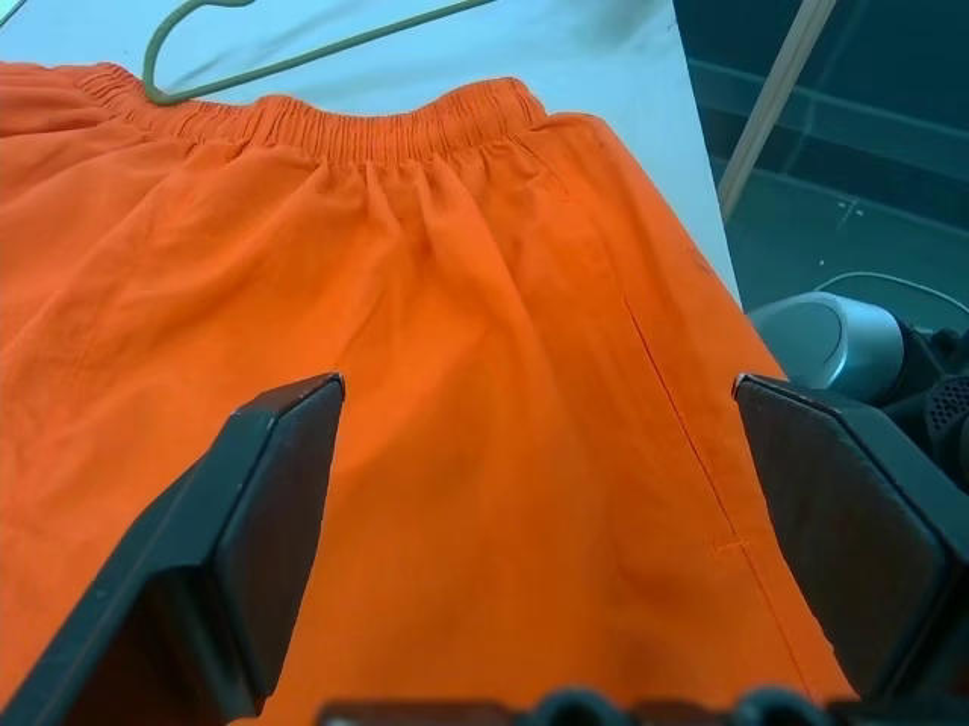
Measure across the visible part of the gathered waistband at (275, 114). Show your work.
Real size ~ 20.1 cm
Edge pixels: (105, 108), (531, 124)
Size in the image = sqrt((531 - 105)**2 + (124 - 108)**2) = 426 px
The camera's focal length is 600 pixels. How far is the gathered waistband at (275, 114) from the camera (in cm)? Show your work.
Distance = focal length * real size / size in the image = 600 * 20.1 / 426 = 28.3 cm
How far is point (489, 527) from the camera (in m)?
0.18
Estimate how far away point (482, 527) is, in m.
0.18
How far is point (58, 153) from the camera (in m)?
0.26
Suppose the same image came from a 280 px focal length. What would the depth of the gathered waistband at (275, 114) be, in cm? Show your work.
Distance = focal length * real size / size in the image = 280 * 20.1 / 426 = 13.2 cm
